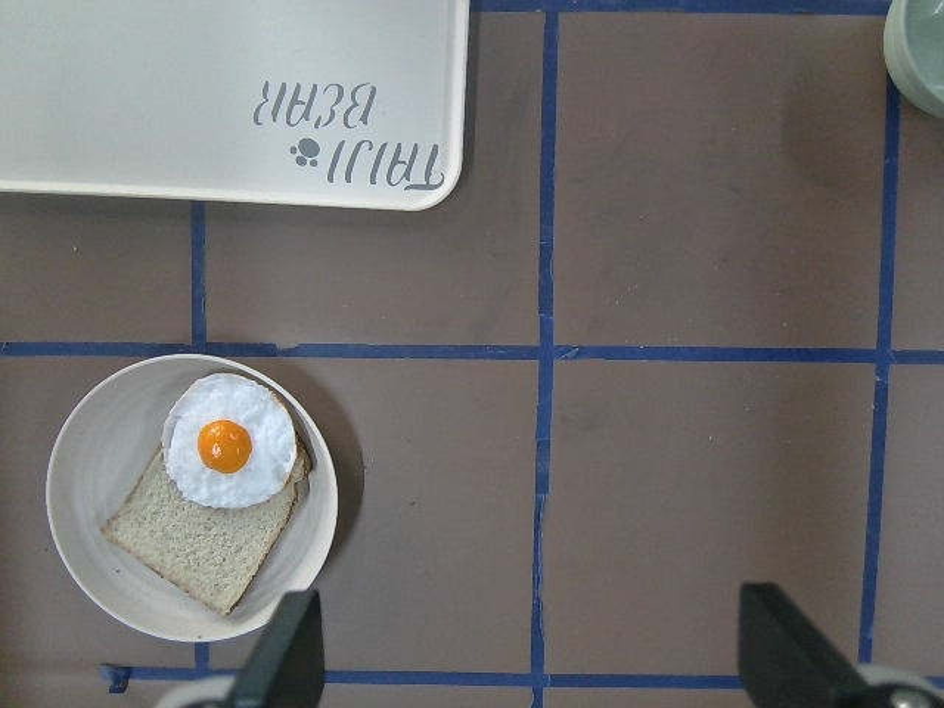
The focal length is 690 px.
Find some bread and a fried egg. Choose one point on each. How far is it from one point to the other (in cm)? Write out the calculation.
Bread: at (211, 552), depth ≈ 47.5 cm
Fried egg: at (227, 441), depth ≈ 45.6 cm
Difference in the image plane ≈ 8.1 cm
Depth difference = 47.5 - 45.6 = 1.9 cm
Distance = √(difference in the image plane² + depth difference²) = √(8.1² + 1.9²) = 8.3 cm
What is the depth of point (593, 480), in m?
0.49
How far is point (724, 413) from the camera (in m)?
0.48
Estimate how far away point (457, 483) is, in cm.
48.9
